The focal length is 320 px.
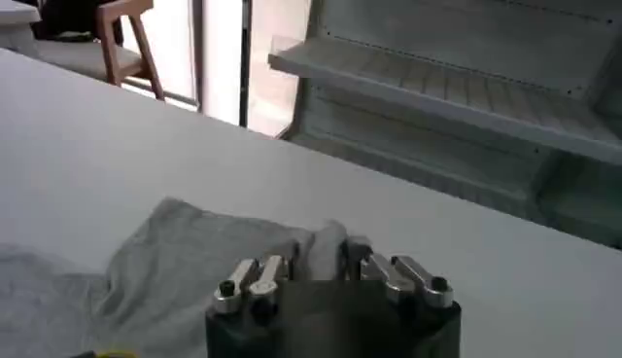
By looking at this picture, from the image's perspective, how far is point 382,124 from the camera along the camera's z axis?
1227mm

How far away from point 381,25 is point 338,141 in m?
0.42

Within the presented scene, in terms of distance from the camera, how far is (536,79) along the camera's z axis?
949mm

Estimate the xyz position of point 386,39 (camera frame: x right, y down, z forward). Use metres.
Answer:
(0.228, -0.463, 1.021)

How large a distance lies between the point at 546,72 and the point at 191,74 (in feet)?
5.16

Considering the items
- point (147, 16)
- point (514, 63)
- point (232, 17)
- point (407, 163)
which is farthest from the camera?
point (147, 16)

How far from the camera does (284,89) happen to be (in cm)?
135.9

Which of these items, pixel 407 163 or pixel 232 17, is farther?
pixel 232 17

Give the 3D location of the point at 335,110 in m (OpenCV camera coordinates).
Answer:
(0.082, -0.292, 1.263)

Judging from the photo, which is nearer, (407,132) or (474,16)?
(474,16)

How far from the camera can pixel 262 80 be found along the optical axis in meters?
1.38

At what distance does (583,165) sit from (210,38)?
164.8cm

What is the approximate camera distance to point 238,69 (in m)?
1.62

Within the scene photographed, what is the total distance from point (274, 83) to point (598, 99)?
3.506ft

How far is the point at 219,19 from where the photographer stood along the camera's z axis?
1.52 m

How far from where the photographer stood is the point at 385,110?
120.5 cm

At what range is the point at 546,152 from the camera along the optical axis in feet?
3.50
